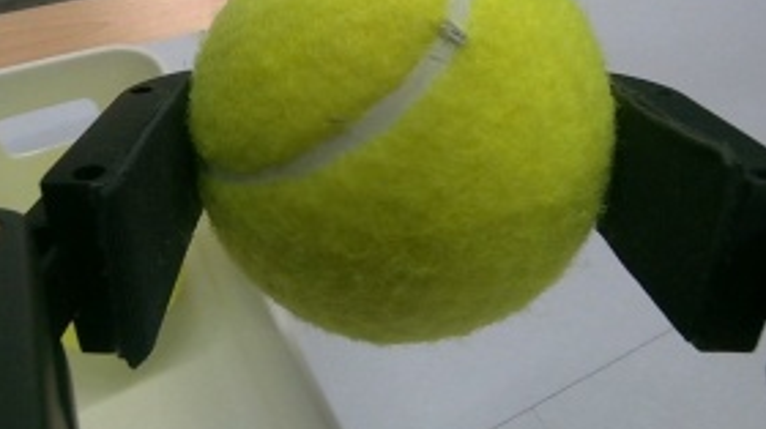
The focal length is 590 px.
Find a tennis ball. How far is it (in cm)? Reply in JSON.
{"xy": [400, 102], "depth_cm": 7.7}
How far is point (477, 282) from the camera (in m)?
0.084
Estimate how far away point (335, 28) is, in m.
0.079
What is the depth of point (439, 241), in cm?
8.0
